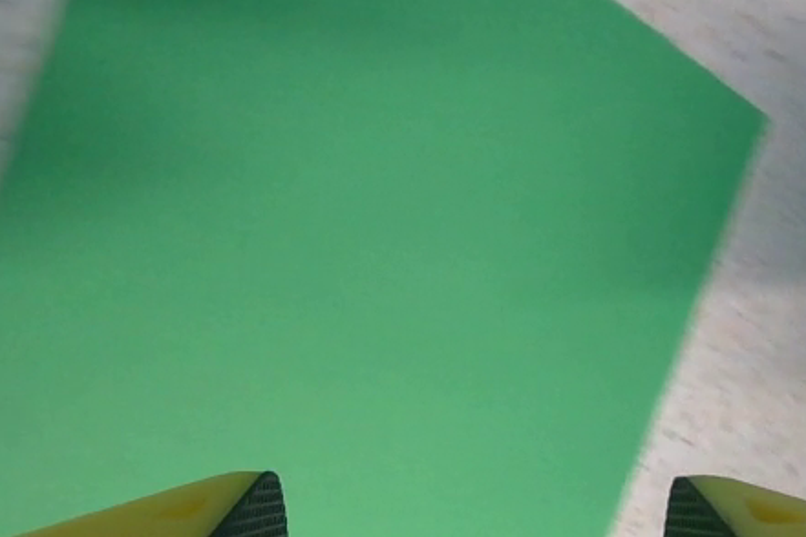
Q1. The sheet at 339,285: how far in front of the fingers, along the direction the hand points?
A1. 71 mm

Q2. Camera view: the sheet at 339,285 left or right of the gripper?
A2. left

